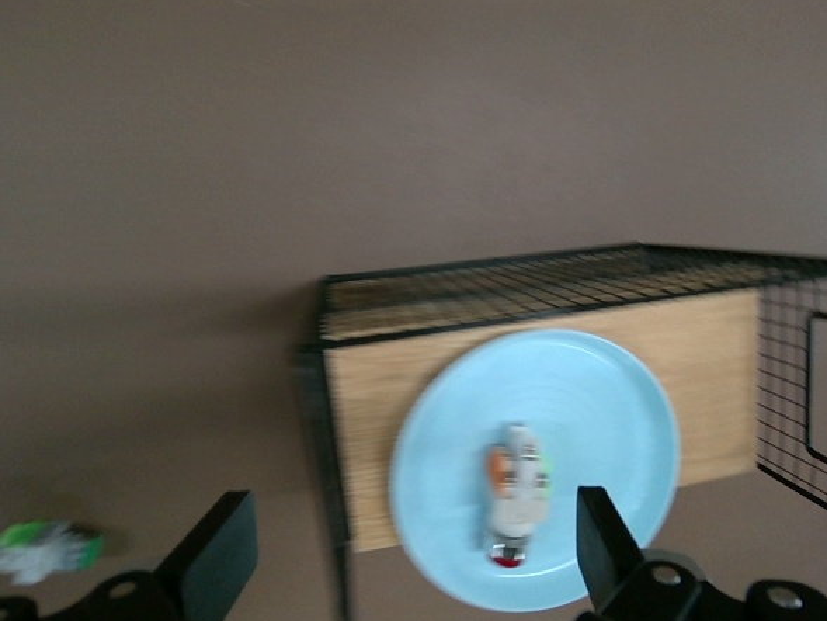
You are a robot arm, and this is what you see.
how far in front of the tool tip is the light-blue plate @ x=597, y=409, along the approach around 7.4in
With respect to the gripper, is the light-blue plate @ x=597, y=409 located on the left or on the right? right
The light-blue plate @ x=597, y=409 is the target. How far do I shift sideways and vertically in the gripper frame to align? right: 4.1in; down: 1.1in
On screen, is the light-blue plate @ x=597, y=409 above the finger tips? yes
